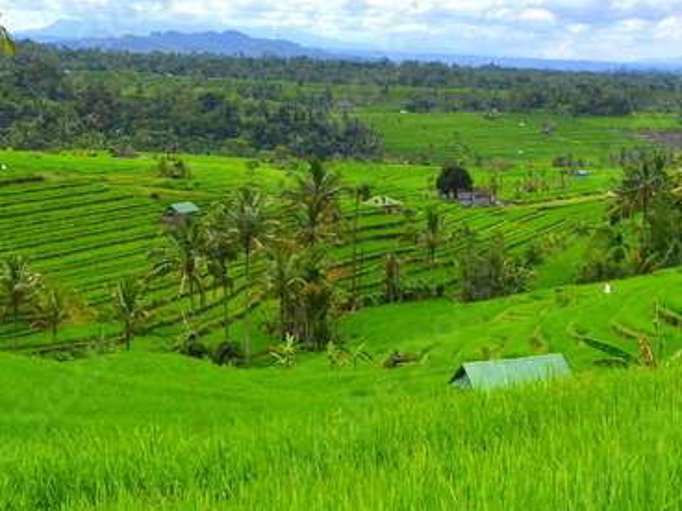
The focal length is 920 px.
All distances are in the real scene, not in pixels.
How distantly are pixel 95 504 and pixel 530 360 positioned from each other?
2593 cm

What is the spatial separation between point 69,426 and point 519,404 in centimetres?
1727

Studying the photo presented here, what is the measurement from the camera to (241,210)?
179 feet

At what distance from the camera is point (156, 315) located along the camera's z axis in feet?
247

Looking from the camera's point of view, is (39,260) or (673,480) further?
(39,260)

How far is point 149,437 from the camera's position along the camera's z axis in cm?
846

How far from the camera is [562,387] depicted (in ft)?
27.1

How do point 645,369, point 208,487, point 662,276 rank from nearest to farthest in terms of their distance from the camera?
point 208,487 < point 645,369 < point 662,276

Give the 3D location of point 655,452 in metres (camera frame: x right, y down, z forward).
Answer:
(1.29, 0.80, 3.72)

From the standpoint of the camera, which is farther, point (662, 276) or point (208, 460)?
point (662, 276)

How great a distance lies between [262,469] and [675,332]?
123 ft

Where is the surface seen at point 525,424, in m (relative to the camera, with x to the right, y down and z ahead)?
(1.33, 1.19, 6.57)

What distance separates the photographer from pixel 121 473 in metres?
6.99

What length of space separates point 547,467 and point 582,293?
56.8 m

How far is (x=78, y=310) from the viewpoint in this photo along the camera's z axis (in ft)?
217

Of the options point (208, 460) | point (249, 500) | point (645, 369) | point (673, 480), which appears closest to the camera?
point (673, 480)

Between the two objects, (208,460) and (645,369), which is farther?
(645,369)

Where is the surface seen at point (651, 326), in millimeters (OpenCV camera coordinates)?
(14742, 3404, 42384)

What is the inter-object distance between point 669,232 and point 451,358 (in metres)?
33.7

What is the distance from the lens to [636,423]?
17.3 feet

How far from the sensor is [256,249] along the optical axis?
198 feet

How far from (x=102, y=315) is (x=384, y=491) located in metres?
68.7

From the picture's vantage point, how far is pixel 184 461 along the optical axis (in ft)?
22.8
